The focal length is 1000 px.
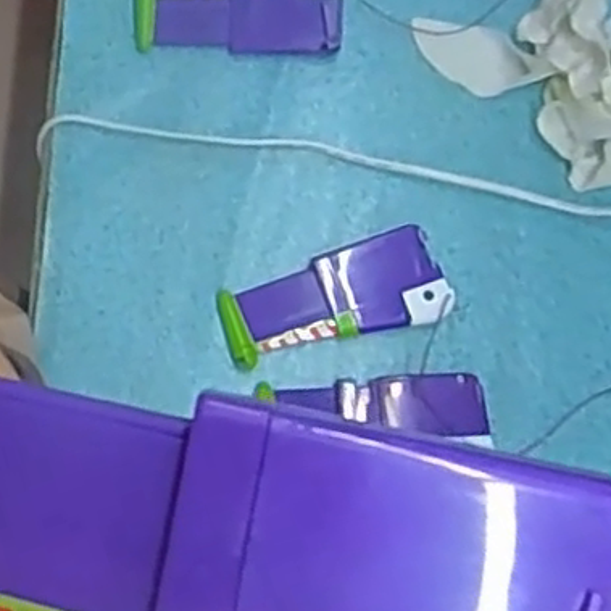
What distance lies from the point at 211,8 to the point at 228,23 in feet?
0.042

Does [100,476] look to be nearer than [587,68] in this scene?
Yes

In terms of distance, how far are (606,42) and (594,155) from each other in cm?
6.1

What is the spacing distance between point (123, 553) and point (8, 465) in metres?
0.020

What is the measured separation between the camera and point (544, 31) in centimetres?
56.0

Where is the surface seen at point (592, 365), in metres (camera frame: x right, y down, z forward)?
(0.151, 0.030, 0.559)

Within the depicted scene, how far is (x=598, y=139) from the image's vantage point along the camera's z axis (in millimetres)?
554

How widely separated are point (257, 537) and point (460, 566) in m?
0.026

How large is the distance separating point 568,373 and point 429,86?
17.5 centimetres

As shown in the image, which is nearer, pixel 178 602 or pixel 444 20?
pixel 178 602

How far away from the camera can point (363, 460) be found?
134mm

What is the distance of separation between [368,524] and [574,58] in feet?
1.516

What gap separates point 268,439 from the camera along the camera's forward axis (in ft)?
0.441

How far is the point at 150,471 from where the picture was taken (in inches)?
5.42

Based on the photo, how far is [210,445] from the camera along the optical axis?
134 millimetres

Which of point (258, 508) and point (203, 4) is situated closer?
point (258, 508)

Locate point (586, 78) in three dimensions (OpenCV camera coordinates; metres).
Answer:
(0.149, -0.122, 0.544)

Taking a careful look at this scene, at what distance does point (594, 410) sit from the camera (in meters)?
0.554

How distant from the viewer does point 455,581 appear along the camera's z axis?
0.136 metres

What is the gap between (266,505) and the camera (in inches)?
5.28

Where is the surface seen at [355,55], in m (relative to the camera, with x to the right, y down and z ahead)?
(0.029, -0.145, 0.575)
